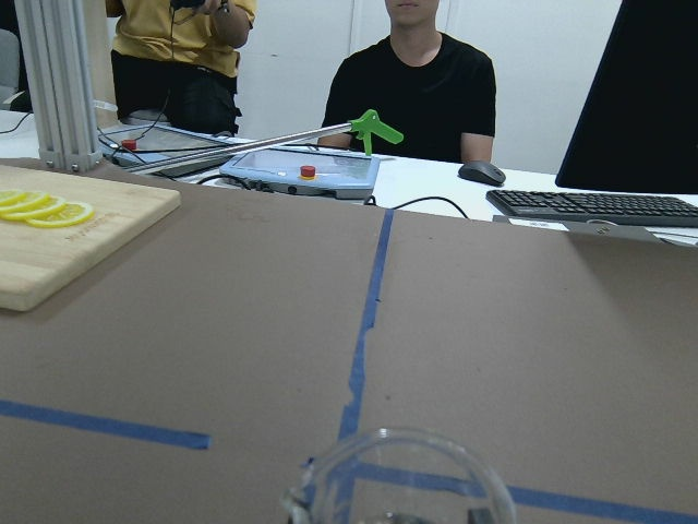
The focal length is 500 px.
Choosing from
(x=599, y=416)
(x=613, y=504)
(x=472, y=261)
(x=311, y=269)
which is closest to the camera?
(x=613, y=504)

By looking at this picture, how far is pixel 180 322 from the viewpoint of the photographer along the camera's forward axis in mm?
365

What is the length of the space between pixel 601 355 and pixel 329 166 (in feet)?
2.42

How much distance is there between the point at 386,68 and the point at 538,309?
1.12 metres

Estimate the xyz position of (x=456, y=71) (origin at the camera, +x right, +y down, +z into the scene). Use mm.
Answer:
(286, -508, 1358)

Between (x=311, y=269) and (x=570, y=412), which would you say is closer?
(x=570, y=412)

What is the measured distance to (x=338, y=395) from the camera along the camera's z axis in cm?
31.1

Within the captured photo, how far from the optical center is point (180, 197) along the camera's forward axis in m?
0.59

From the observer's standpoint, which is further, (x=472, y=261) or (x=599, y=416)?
(x=472, y=261)

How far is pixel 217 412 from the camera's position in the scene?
28.8 cm

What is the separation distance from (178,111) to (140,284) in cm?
120.9

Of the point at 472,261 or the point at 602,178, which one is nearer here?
the point at 472,261

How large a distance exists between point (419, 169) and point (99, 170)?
74.6cm

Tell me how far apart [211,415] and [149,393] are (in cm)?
4.2

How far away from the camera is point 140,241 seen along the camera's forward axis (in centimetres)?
47.5

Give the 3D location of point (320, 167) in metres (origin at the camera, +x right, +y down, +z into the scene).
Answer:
(-0.061, -0.186, 1.011)

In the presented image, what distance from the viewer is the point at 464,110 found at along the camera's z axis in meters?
1.37

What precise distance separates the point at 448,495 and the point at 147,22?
65.88 inches

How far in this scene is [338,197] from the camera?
0.94 meters

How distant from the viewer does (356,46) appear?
2312mm

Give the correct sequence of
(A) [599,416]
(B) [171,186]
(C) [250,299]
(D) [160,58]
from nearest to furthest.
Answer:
(A) [599,416]
(C) [250,299]
(B) [171,186]
(D) [160,58]

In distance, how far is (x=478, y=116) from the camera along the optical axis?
1.38 metres

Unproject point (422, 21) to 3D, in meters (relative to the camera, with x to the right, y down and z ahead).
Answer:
(0.189, -0.625, 1.319)
